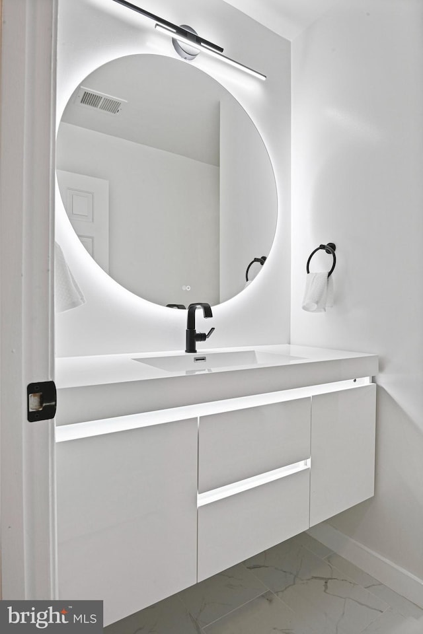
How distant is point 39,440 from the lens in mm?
667

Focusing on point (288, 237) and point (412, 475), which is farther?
point (288, 237)

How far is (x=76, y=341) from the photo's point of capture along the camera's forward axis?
1402mm

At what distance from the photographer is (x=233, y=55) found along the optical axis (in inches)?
70.6

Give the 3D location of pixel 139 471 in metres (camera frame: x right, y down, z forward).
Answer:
(-0.18, 0.39, 0.96)

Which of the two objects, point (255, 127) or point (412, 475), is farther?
point (255, 127)

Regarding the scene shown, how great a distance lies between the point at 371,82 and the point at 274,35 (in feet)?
2.19

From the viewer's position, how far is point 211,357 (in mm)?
1551

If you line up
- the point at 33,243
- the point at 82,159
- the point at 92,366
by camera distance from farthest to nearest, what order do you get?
the point at 82,159 > the point at 92,366 > the point at 33,243

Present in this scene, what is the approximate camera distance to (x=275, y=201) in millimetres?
1938

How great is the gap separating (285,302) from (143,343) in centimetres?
82

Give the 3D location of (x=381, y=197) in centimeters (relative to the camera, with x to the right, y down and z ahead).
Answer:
(69, -49, 156)

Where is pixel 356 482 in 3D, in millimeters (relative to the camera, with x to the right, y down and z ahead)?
(568, 648, 1499)

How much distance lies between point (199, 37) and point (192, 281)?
1.03 meters

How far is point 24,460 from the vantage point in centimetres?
66

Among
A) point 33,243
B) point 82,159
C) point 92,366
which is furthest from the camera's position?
point 82,159

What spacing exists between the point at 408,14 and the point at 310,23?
1.88 ft

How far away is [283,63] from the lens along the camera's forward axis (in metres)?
1.98

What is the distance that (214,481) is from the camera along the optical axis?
108cm

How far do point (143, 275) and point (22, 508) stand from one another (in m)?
1.01

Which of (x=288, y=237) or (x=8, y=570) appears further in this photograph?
(x=288, y=237)

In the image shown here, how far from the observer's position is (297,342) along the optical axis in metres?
1.96

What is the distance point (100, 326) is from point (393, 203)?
1.24 meters
